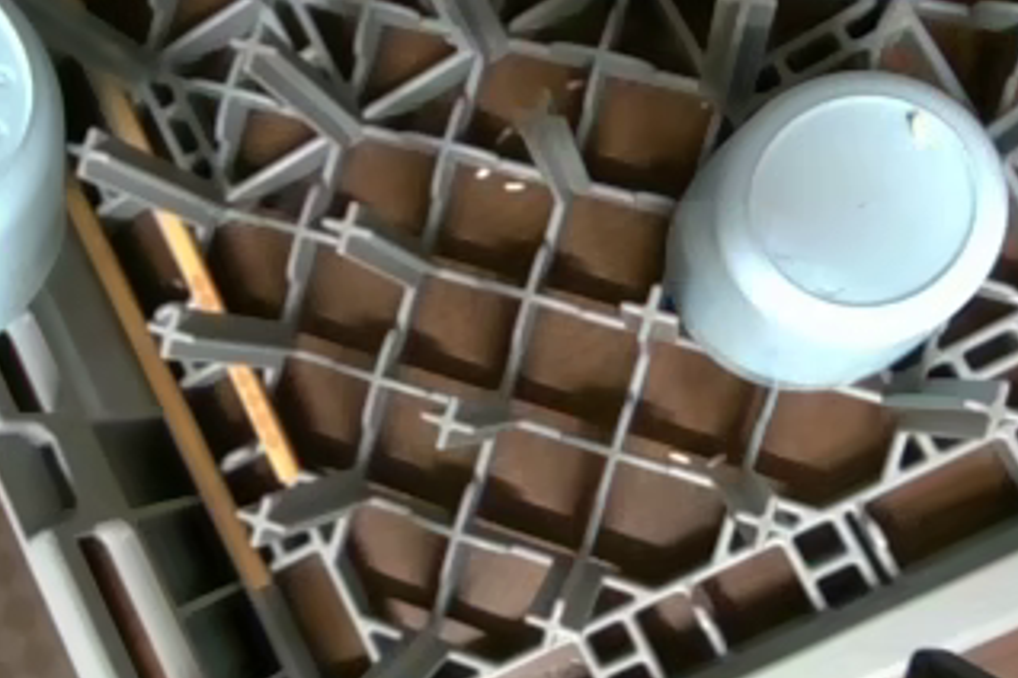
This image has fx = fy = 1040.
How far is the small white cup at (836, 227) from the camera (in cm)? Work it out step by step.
True size ≈ 5.7 cm
Endpoints: (739, 131), (936, 327)
Size in the image = √((936 - 739)² + (327 - 131)²) = 278 px
Depth = focal length · true size / size in the image = 1040 · 5.7 / 278 = 21.3 cm
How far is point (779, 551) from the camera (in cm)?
30.4
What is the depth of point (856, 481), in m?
0.30
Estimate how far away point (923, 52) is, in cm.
29.1
